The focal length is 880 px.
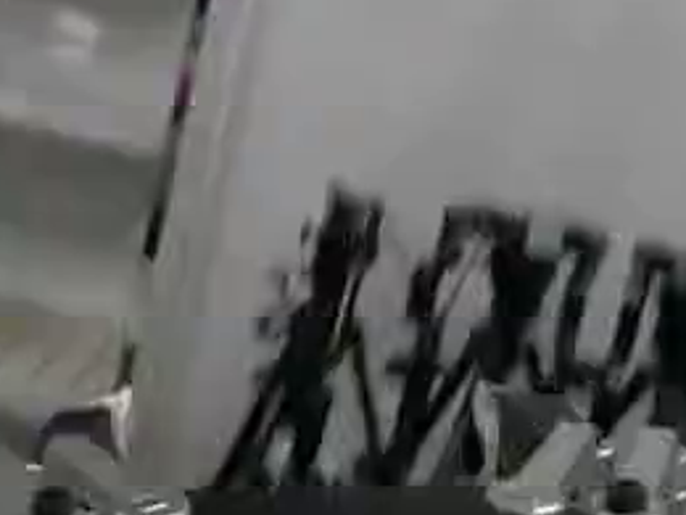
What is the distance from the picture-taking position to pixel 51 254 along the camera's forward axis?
4.017 feet

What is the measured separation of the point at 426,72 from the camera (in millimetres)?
1637

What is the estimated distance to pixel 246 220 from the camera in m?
1.645

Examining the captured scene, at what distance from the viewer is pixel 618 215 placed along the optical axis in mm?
1769

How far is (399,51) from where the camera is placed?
1626mm

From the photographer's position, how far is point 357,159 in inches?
65.71

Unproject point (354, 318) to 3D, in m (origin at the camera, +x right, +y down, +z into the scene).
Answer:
(0.016, 0.091, 1.337)

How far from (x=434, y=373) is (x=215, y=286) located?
1.668 ft

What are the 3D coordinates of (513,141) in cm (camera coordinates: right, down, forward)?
(32.6, -22.5, 170.6)

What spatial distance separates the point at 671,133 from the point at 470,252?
0.624 metres

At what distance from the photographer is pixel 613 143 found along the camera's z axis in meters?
1.725

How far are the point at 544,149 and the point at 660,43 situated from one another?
0.965 feet

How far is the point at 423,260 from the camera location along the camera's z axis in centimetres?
137.8

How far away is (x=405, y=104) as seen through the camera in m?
1.648

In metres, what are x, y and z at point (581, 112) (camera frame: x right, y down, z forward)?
(0.458, -0.281, 1.707)
